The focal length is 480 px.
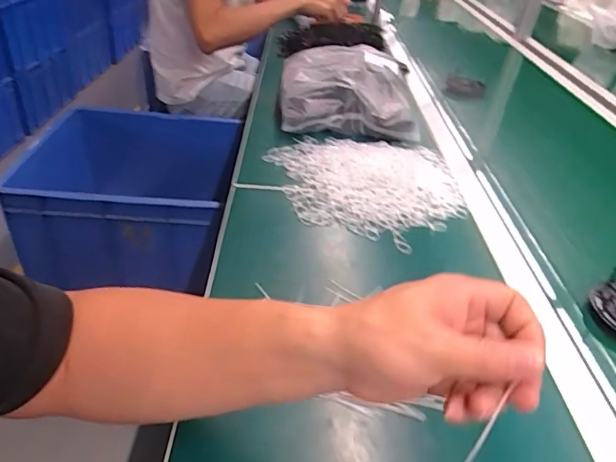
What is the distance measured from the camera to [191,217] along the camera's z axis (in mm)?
941

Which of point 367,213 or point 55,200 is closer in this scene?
point 367,213

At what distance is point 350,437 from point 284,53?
3.286ft

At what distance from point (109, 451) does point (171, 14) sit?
1.023 meters

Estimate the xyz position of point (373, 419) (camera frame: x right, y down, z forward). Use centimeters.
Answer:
(5.5, 16.0, 41.1)

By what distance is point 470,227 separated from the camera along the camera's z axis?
651mm

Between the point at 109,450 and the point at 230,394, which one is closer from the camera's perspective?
the point at 230,394

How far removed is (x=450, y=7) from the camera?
2.415 m

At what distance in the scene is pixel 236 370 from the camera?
31.5 centimetres

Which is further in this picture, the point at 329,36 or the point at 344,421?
the point at 329,36

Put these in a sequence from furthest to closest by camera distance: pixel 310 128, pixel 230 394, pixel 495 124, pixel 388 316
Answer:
pixel 495 124
pixel 310 128
pixel 230 394
pixel 388 316

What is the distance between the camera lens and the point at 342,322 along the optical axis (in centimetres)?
28.9

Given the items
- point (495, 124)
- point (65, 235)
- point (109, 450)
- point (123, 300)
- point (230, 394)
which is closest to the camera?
point (230, 394)

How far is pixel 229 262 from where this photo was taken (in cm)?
61.0

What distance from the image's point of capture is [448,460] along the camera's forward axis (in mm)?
388

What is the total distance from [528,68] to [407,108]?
3.093 ft

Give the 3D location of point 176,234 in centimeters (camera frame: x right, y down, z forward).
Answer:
(-26.3, 0.6, 96.2)

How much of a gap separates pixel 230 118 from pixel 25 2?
1253mm

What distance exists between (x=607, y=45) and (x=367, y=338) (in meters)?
1.875

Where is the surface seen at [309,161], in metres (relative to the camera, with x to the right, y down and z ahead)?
(0.002, -0.110, 0.747)

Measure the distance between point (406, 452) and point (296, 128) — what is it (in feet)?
1.846

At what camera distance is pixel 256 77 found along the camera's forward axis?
1366 mm

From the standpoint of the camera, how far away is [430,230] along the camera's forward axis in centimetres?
64.4
